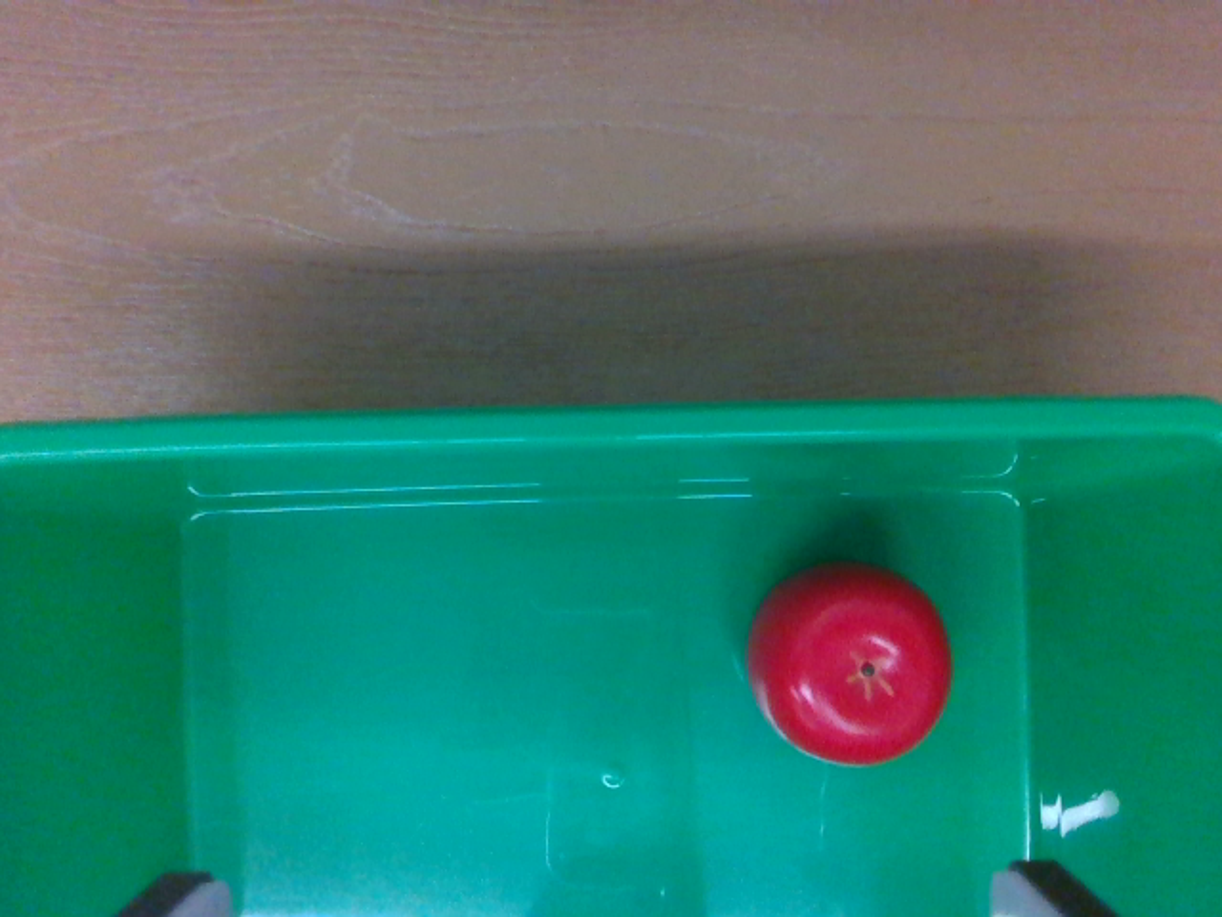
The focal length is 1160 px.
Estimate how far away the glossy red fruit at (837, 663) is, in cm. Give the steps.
Actual size ≈ 7.2 cm
Edge pixels: (749, 663), (949, 663)
Size in pixels = 949 - 749 = 200 px
Distance = focal length · actual size / size in pixels = 1160 · 7.2 / 200 = 41.8 cm
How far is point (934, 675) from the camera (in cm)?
41.6
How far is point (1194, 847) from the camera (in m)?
0.389
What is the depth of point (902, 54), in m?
0.481
